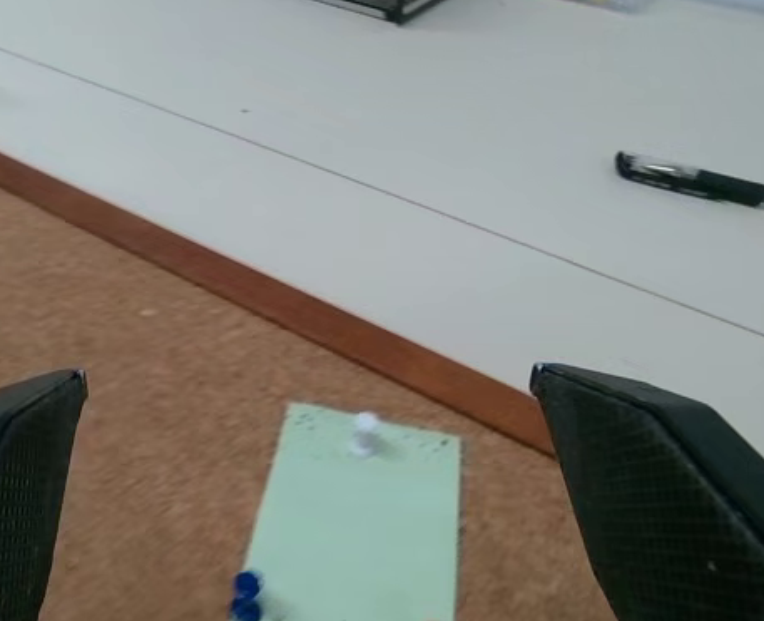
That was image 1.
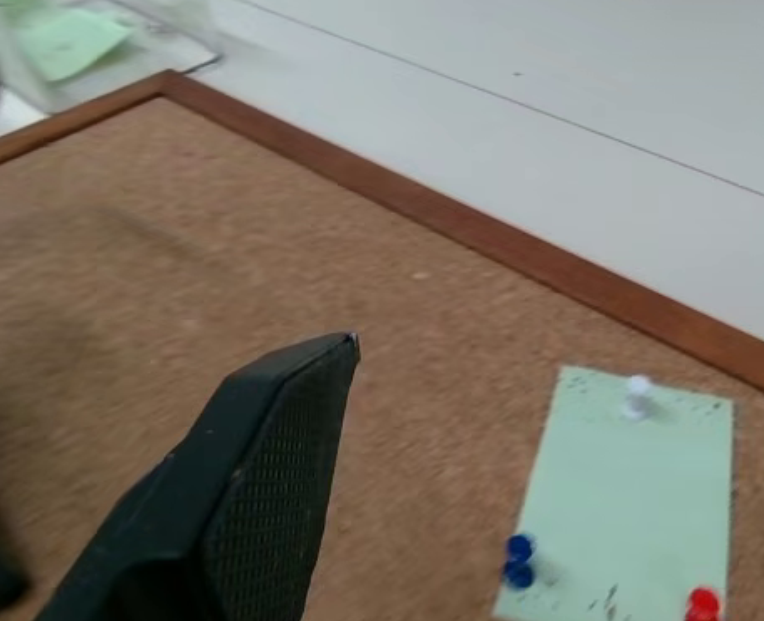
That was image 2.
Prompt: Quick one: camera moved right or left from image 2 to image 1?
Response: right

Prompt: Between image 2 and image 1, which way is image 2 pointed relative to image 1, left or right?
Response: left

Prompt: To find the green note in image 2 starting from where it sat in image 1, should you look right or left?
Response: right

